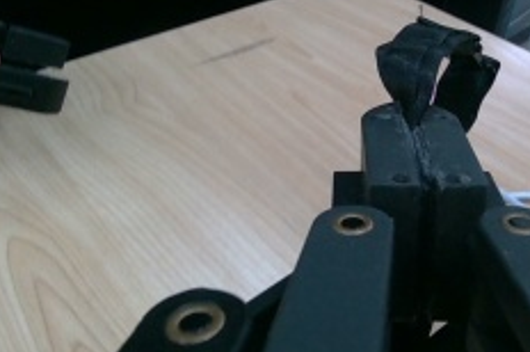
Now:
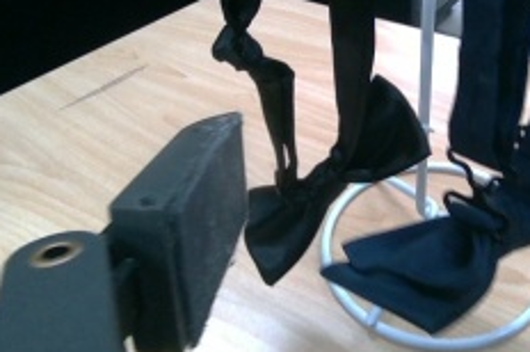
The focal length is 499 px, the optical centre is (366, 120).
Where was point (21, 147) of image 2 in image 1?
[160, 94]
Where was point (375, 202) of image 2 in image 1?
hidden
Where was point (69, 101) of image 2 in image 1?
[203, 59]
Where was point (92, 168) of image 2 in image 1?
[225, 128]
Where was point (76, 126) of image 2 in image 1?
[210, 85]
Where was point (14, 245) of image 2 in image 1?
[156, 187]
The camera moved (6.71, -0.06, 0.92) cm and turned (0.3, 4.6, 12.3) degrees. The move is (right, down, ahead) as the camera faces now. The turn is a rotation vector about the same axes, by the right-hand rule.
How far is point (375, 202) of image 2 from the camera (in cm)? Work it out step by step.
Same point in image 1: hidden, so can't triangulate
Depth by eye ≈ 32.8 cm
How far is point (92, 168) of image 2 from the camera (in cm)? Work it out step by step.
Same point in image 1: (225, 128)
Lens distortion: small
Corrected for the turn = (225, 128) rotated by (-0.3, -4.6, -12.3) degrees = (186, 166)
Parallax in x = 186 − 92 = 94 px
Pixels from centre = 186 − 366 = -180 px
Depth = (focal length × move right − pixels from centre × move ahead) / parallax = (499 × 6.71 − (-180) × 0.92) / 94 = (3348.29 − (-165.6)) / 94 = 3513.89 / 94 = 37.4 cm
